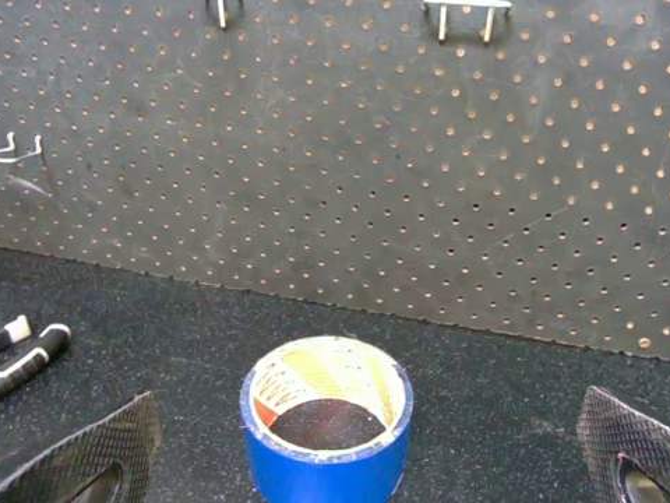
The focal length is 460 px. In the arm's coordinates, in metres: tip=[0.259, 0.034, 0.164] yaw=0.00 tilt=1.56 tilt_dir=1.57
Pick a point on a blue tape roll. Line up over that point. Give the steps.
Blue tape roll: pixel (299, 474)
Where the gripper would land: below the image
Error right in the image ~ -0.028 m
Error up in the image ~ 0.065 m
Image right, in the arm's axes = (cos(yaw), sin(yaw)) = (cos(0.00), sin(0.00)) = (1.000, 0.000)
Image up, in the arm's axes = (-sin(yaw), cos(yaw)) = (0.000, 1.000)
Move = error right * image right + error up * image up = -0.028 * (1.000, 0.000) + 0.065 * (0.000, 1.000) = (-0.028, 0.065) m
New position = tip + move = (0.259, 0.034) + (-0.028, 0.065) = (0.231, 0.099) m
Distance to move = sqrt((-0.028)**2 + 0.065**2) = 0.071 m
Lined up before moving (within 0.02 m)? 0.071 >= 0.02, so no
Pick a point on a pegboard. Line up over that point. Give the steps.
Pegboard: pixel (545, 186)
Where the gripper would land: below the image
Error right in the image ~ 0.118 m
Error up in the image ~ 0.231 m
Image right, in the arm's axes = (cos(yaw), sin(yaw)) = (cos(0.00), sin(0.00)) = (1.000, 0.000)
Image up, in the arm's axes = (-sin(yaw), cos(yaw)) = (0.000, 1.000)
Move = error right * image right + error up * image up = 0.118 * (1.000, 0.000) + 0.231 * (0.000, 1.000) = (0.118, 0.231) m
New position = tip + move = (0.259, 0.034) + (0.118, 0.231) = (0.377, 0.265) m
Distance to move = sqrt(0.118**2 + 0.231**2) = 0.259 m
Lined up before moving (within 0.02 m)? 0.259 >= 0.02, so no
